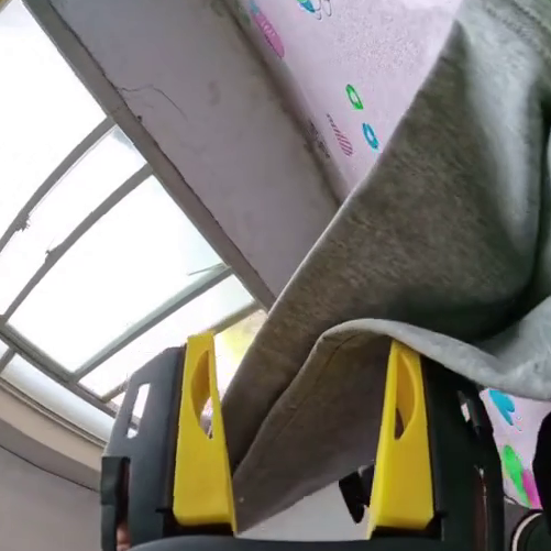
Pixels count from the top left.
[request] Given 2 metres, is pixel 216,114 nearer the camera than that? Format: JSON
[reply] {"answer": true}
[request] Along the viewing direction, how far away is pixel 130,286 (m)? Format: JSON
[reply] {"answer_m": 1.50}
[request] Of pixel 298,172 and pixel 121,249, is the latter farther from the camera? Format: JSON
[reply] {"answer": true}
